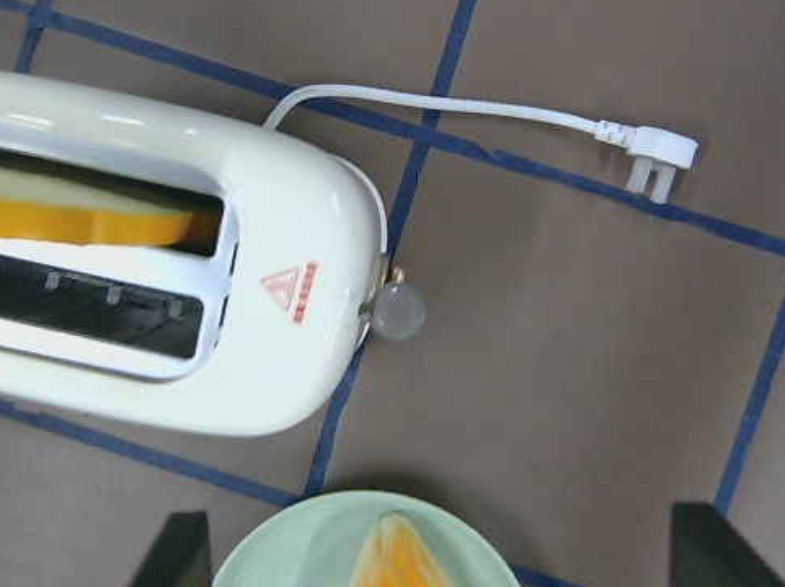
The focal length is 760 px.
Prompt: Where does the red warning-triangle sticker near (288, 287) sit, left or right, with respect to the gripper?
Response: The red warning-triangle sticker near (288, 287)? left.

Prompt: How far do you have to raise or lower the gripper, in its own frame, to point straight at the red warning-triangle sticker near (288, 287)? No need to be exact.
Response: It's 1in up.

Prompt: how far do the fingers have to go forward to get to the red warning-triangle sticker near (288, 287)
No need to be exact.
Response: Still 5in.

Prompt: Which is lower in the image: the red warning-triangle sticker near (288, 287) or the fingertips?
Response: In the image, the fingertips appear lower than the red warning-triangle sticker near (288, 287).

